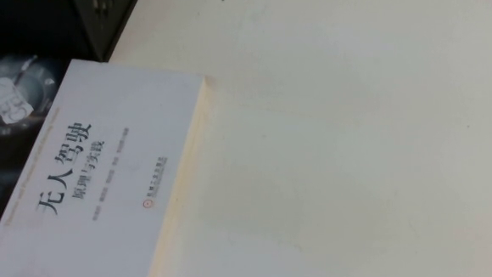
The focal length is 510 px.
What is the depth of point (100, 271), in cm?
32.1
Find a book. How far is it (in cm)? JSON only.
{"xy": [89, 218], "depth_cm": 33.8}
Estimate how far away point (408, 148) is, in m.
0.371
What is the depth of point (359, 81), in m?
0.400
